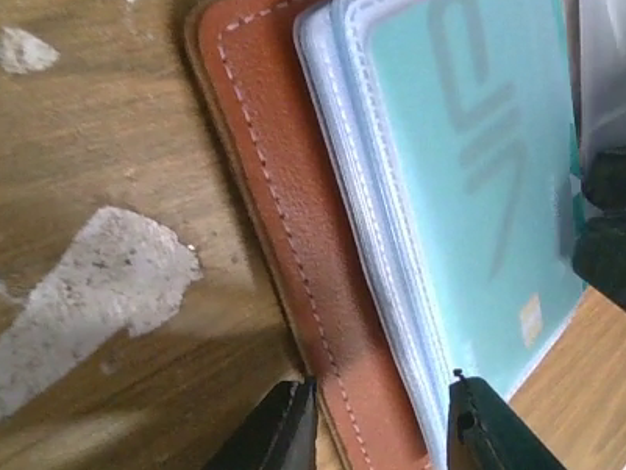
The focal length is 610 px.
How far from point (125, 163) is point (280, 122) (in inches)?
0.85

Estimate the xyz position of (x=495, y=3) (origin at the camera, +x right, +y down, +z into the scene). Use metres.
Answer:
(0.032, -0.041, 0.104)

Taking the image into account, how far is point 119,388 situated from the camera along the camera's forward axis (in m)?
0.084

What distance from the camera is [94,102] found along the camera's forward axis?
0.073 meters

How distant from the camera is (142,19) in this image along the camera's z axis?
0.244 ft

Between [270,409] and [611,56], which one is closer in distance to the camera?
[270,409]

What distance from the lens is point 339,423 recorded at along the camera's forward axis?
0.111 m

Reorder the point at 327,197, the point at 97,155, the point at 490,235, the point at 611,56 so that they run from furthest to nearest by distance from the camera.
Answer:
the point at 611,56
the point at 490,235
the point at 327,197
the point at 97,155

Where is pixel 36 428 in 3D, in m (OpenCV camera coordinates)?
(-0.033, 0.023, 0.078)

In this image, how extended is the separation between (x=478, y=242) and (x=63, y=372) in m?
0.072

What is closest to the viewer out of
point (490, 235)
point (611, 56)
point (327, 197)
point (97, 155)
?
point (97, 155)

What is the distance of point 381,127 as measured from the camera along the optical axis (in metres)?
0.090

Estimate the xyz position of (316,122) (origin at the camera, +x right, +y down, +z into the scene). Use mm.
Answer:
(1, -17, 90)

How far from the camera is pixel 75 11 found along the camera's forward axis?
0.069 metres

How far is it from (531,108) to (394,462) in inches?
2.98

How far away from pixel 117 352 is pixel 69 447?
13 millimetres

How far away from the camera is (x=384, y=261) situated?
0.099m

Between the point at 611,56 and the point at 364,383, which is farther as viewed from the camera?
the point at 611,56

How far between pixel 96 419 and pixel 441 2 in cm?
7.8

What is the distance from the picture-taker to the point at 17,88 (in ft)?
0.222

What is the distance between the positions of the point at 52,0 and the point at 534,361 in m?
0.119

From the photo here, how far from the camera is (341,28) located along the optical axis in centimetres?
8.3
